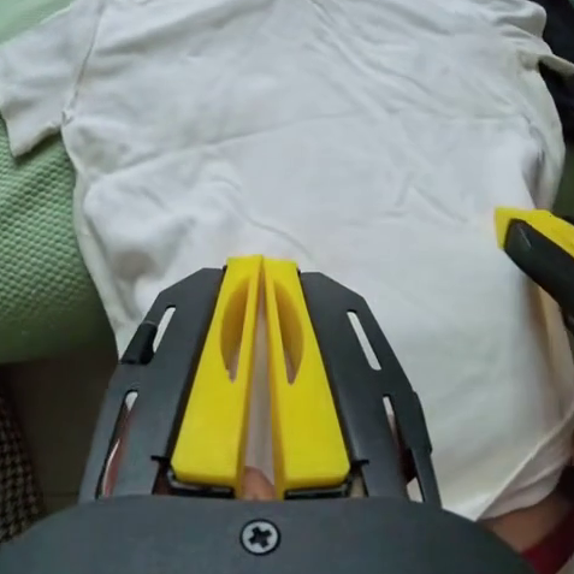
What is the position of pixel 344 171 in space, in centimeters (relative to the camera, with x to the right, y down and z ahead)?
(3.8, -7.5, 21.0)

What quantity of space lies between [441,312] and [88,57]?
0.33m

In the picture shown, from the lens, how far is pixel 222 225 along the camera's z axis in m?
0.19

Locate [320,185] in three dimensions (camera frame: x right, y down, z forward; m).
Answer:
(0.022, -0.064, 0.207)

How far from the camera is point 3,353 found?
0.697 ft

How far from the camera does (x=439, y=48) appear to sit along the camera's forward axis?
249mm

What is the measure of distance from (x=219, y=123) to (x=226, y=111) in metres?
0.01

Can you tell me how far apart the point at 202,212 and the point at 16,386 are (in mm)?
628

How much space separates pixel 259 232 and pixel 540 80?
316 millimetres

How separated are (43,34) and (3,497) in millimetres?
648

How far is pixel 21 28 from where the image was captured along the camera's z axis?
0.22m

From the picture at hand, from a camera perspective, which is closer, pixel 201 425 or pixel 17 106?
pixel 201 425

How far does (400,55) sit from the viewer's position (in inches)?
9.52

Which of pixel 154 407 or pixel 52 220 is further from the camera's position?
pixel 52 220

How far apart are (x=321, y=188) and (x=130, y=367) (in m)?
0.16

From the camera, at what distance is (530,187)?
0.22 meters

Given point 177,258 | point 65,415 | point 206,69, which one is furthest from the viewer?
point 65,415

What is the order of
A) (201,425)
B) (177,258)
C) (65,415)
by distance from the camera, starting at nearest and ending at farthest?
(201,425), (177,258), (65,415)

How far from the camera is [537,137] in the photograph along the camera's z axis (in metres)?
0.23

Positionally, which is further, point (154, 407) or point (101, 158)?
point (101, 158)

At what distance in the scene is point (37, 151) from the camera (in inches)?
7.98

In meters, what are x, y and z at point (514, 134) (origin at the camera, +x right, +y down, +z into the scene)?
(0.188, -0.124, 0.226)

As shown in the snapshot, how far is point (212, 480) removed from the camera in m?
0.06
